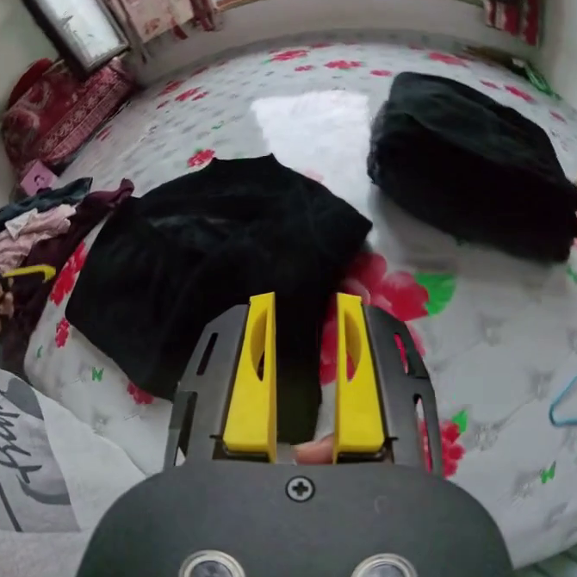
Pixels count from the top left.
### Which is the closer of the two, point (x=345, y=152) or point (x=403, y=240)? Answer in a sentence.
I'd say point (x=403, y=240).

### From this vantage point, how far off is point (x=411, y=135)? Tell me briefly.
Around 27.9 cm.

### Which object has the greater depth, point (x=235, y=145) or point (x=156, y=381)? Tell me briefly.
Looks like point (x=235, y=145).

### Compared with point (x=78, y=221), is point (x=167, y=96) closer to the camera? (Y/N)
N

